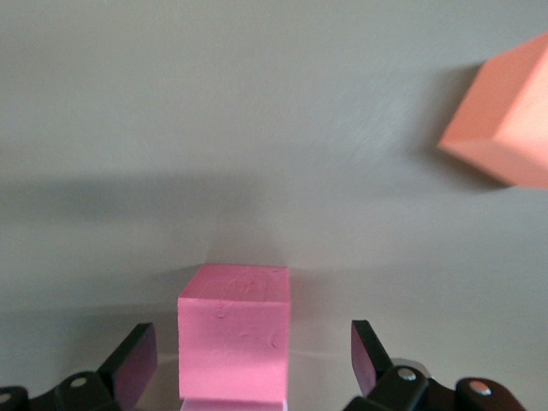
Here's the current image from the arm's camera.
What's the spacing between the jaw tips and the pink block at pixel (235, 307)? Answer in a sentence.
Distance from the claw tips to the pink block at pixel (235, 307) is estimated at 14 millimeters.

